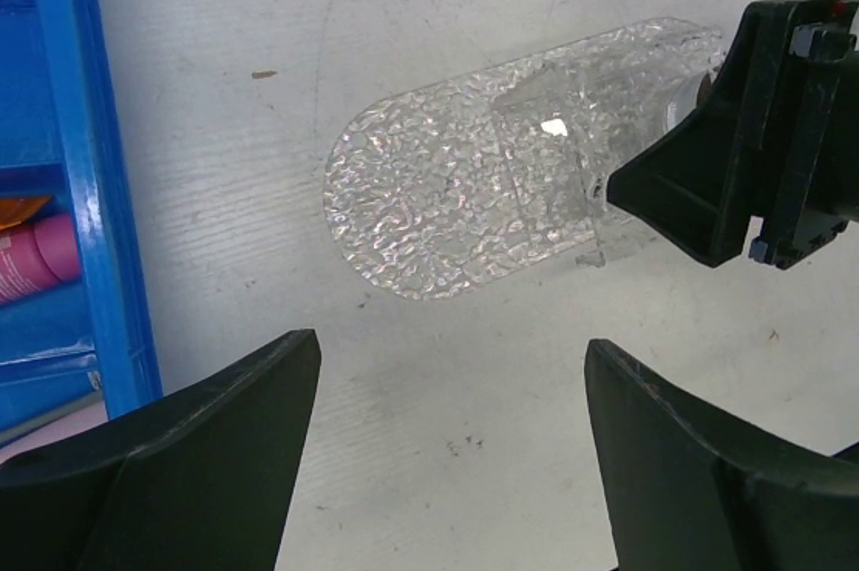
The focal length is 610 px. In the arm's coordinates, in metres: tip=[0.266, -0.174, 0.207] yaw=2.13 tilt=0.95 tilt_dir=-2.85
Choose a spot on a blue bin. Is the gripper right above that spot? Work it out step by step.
Blue bin: at (95, 181)
Where the gripper would land: (341, 317)
Error right in the picture ≈ -0.100 m
Error up in the picture ≈ 0.053 m
Picture right, in the arm's axes = (cos(yaw), sin(yaw)) = (cos(2.13), sin(2.13)) = (-0.531, 0.848)
Picture up, in the arm's axes = (-sin(yaw), cos(yaw)) = (-0.848, -0.531)
Move = error right × picture right + error up × picture up = -0.100 × (-0.531, 0.848) + 0.053 × (-0.848, -0.531) = (0.008, -0.113) m
Target = tip + move = (0.266, -0.174) + (0.008, -0.113) = (0.274, -0.287) m
Distance to move = √(0.008² + (-0.113)²) = 0.113 m
Lined up (within 0.02 m)? 0.113 ≥ 0.02, so no
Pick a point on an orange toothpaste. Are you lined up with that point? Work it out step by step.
Orange toothpaste: at (11, 212)
Where the gripper would land: (341, 317)
Error right in the picture ≈ -0.142 m
Error up in the picture ≈ 0.046 m
Picture right, in the arm's axes = (cos(yaw), sin(yaw)) = (cos(2.13), sin(2.13)) = (-0.531, 0.848)
Picture up, in the arm's axes = (-sin(yaw), cos(yaw)) = (-0.848, -0.531)
Move = error right × picture right + error up × picture up = -0.142 × (-0.531, 0.848) + 0.046 × (-0.848, -0.531) = (0.036, -0.145) m
Target = tip + move = (0.266, -0.174) + (0.036, -0.145) = (0.302, -0.319) m
Distance to move = √(0.036² + (-0.145)²) = 0.149 m
Lined up (within 0.02 m)? 0.149 ≥ 0.02, so no
